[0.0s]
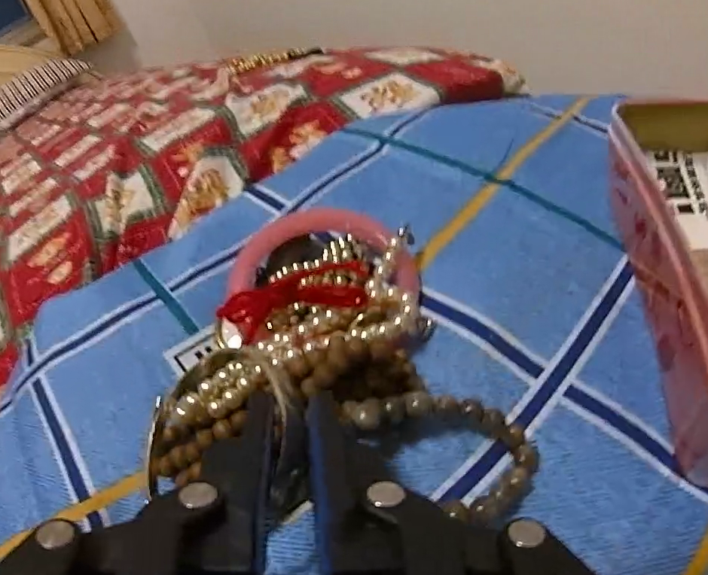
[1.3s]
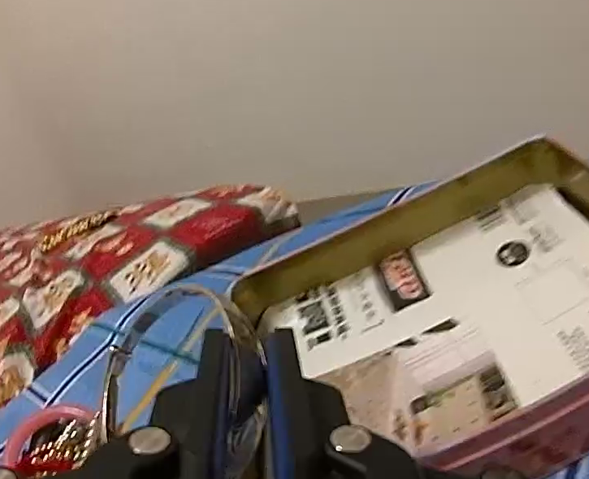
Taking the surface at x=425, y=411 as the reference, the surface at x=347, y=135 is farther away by 124 centimetres.
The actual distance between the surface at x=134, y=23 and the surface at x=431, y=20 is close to 96 centimetres.
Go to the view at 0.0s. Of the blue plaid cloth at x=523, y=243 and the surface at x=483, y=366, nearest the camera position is the surface at x=483, y=366.
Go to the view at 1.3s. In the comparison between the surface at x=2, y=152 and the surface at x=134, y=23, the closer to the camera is the surface at x=134, y=23.
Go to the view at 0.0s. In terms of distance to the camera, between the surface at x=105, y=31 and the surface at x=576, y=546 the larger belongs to the surface at x=105, y=31.
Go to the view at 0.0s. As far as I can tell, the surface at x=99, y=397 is 17 centimetres from the camera.
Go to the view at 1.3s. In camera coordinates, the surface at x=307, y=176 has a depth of 161 centimetres.
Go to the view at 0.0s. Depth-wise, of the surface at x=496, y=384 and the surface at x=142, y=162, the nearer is the surface at x=496, y=384.
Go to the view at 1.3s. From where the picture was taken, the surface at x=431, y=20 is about 113 centimetres away.
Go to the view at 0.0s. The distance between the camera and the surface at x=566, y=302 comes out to 17 centimetres.
